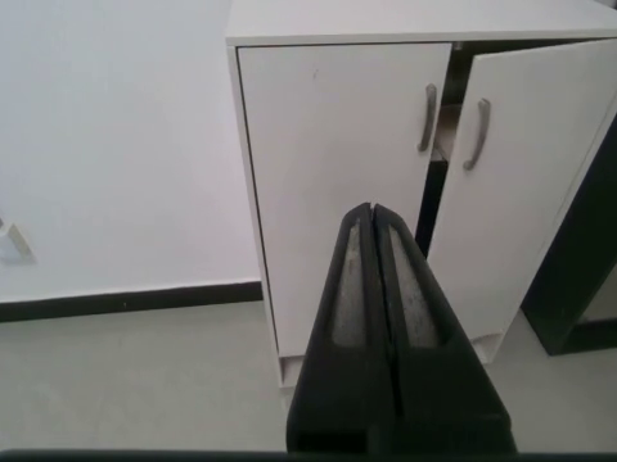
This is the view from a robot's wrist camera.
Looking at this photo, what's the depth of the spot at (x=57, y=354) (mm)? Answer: 1116 millimeters.
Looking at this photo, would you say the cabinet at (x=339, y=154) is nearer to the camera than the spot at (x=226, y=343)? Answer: yes
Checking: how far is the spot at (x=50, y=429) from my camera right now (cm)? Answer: It's roughly 98.6 centimeters from the lens.
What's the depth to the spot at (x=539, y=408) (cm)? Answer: Depth: 99.1 centimeters.
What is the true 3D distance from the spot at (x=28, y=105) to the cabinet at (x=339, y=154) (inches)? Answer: roughly 24.3 inches
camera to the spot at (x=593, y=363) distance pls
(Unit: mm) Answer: Around 1071 millimeters.
